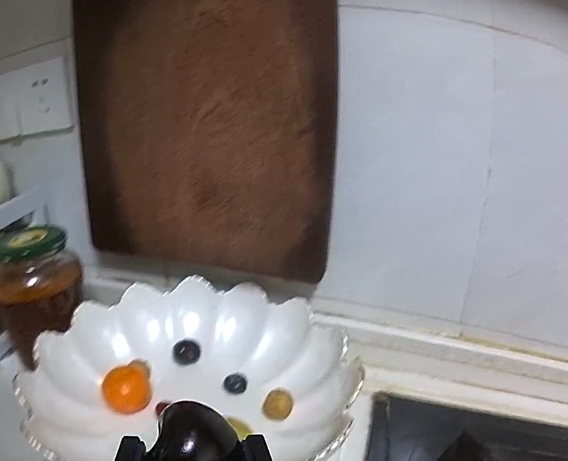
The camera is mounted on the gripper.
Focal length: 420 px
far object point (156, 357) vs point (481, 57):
Point (156, 357)
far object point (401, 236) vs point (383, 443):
Point (401, 236)
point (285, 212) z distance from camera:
39.2 cm
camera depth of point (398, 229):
40.8 cm
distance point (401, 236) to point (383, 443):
19.5 cm
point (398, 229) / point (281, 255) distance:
12.0 cm
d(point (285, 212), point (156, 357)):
19.8 cm
